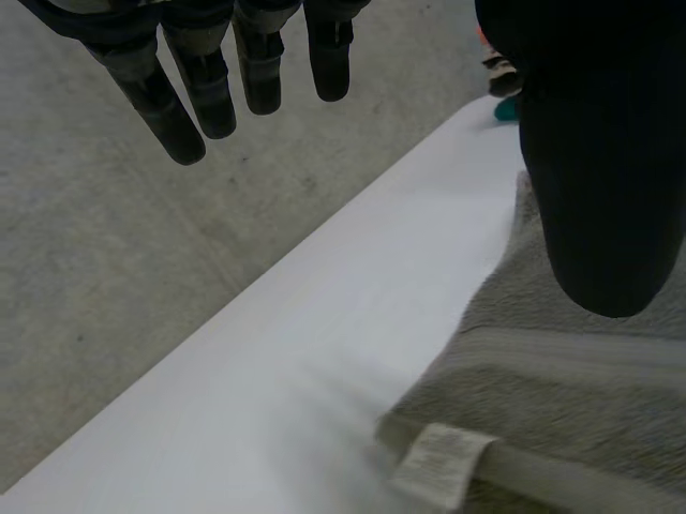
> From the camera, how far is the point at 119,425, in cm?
51.9 centimeters.
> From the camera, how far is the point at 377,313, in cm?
42.8 centimeters.
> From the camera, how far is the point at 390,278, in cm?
47.4 centimeters.
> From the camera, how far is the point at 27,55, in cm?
51.5 centimeters.
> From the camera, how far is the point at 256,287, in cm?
66.7 centimeters.
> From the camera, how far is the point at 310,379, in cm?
39.3 centimeters.
